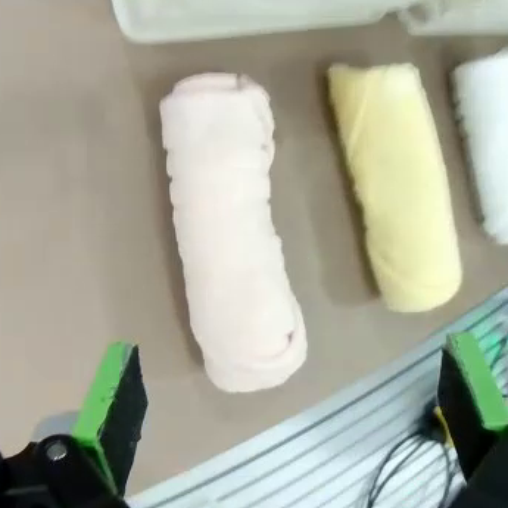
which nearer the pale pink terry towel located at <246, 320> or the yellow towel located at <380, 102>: The pale pink terry towel.
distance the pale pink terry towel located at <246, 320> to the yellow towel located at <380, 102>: 20.7 cm.
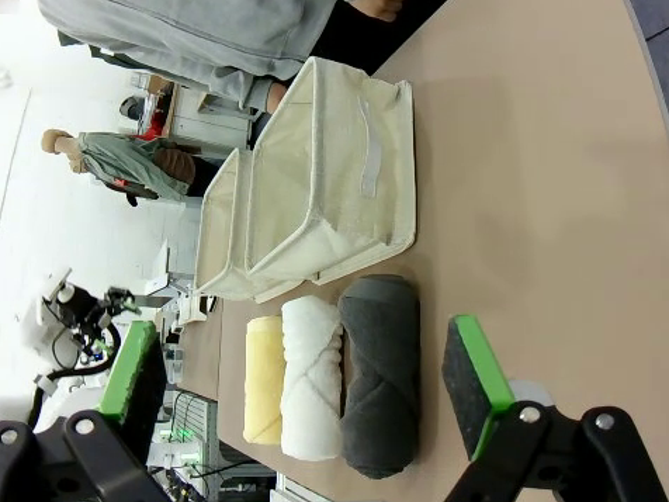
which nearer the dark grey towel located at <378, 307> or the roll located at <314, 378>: The dark grey towel.
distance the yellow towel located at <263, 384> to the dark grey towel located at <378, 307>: 36.8 cm.
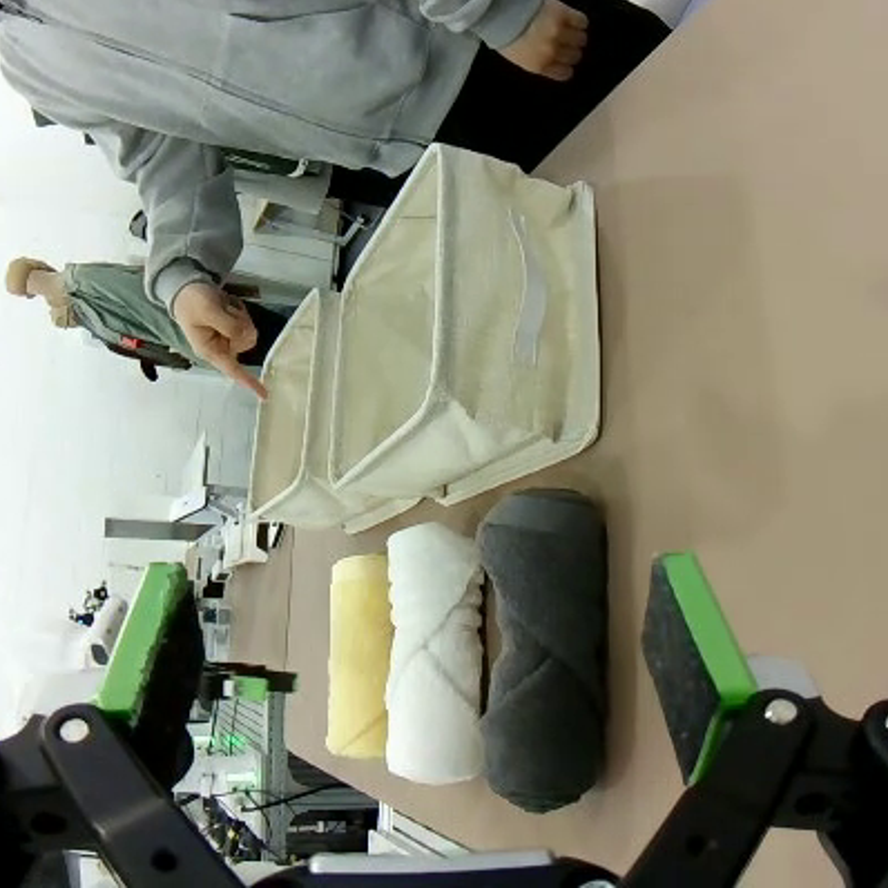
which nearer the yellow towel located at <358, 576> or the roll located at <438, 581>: The roll.
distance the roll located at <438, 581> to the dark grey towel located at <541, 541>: 15.9 cm.
